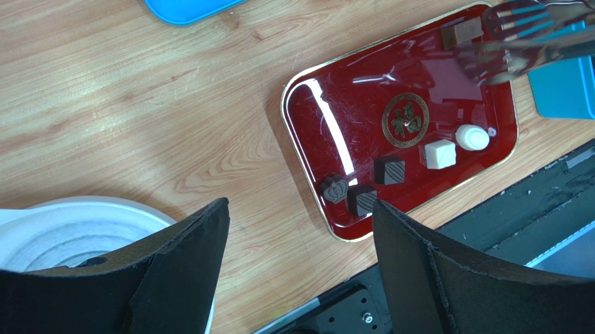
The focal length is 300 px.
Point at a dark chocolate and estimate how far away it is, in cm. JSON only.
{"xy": [362, 196], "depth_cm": 28.9}
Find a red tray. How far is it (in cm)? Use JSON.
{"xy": [344, 96], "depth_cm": 28.0}
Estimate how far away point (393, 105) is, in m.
0.296
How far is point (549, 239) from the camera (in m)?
0.402
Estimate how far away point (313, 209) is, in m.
0.297
